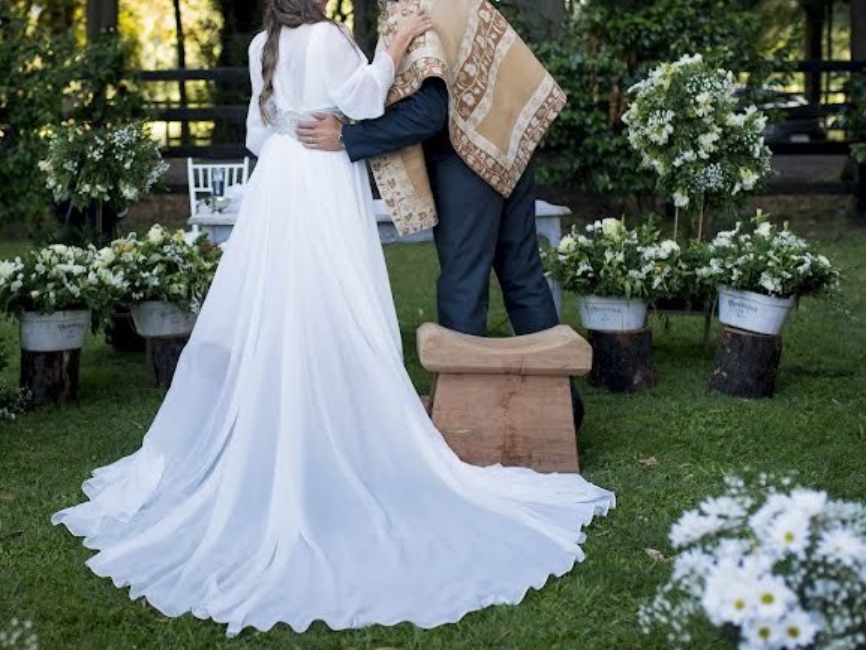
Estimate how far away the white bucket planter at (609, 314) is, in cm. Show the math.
Edges: (579, 312), (647, 316)
Actual size ~ 34.2 cm
Size in pixels = sqrt((647 - 579)**2 + (316 - 312)**2) = 68 px
Focal length ~ 1260 px
Distance = focal length * actual size / size in pixels = 1260 * 34.2 / 68 = 633.7 cm
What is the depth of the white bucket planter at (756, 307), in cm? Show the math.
Edges: (717, 290), (795, 302)
Actual size ~ 37.9 cm
Size in pixels = sqrt((795 - 717)**2 + (302 - 290)**2) = 79 px
Distance = focal length * actual size / size in pixels = 1260 * 37.9 / 79 = 604.5 cm
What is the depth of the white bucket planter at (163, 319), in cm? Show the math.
Edges: (132, 320), (196, 316)
Actual size ~ 32.4 cm
Size in pixels = sqrt((196 - 132)**2 + (320 - 316)**2) = 64 px
Distance = focal length * actual size / size in pixels = 1260 * 32.4 / 64 = 637.9 cm
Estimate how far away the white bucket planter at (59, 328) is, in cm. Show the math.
Edges: (19, 332), (89, 329)
Actual size ~ 33.9 cm
Size in pixels = sqrt((89 - 19)**2 + (332 - 329)**2) = 70 px
Distance = focal length * actual size / size in pixels = 1260 * 33.9 / 70 = 610.2 cm
